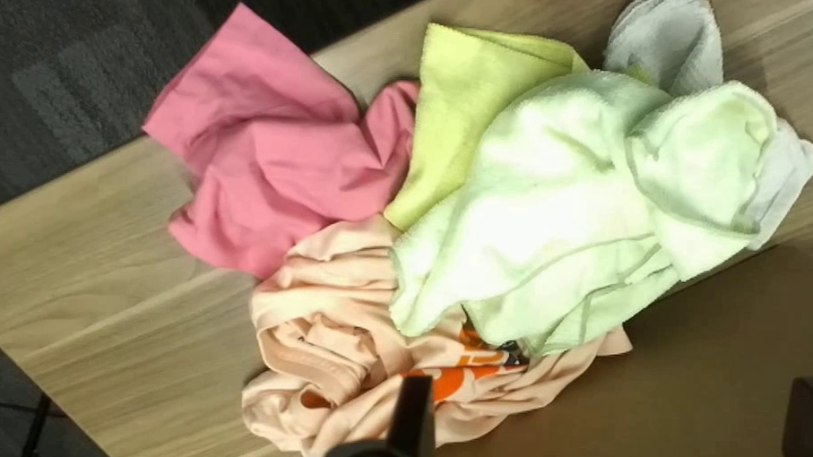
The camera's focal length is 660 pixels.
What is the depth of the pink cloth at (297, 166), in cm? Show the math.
Physical span ≈ 16.5 cm
Endpoints: (155, 103), (384, 205)
Span in the image = sqrt((384 - 155)^2 + (205 - 103)^2) = 251 px
Depth = focal length * physical span / span in the image = 660 * 16.5 / 251 = 43.4 cm
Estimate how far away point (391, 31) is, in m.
0.449
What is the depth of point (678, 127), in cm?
42.7
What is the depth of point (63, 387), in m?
0.553
